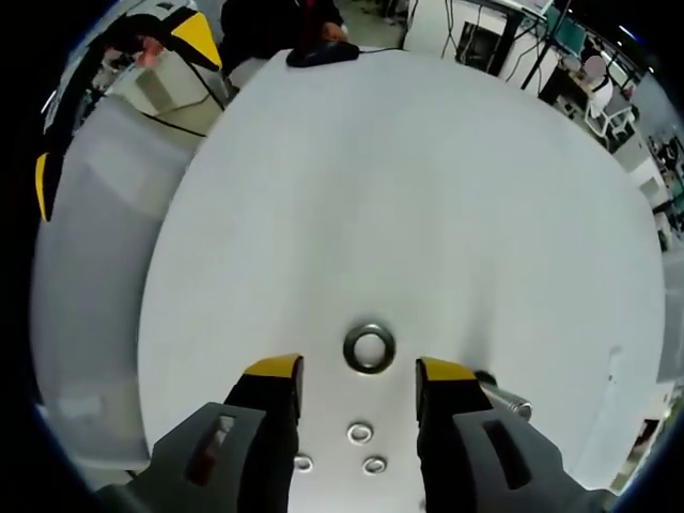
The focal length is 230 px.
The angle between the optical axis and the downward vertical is 16 deg.
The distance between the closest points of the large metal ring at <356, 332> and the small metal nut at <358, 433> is 37 mm.
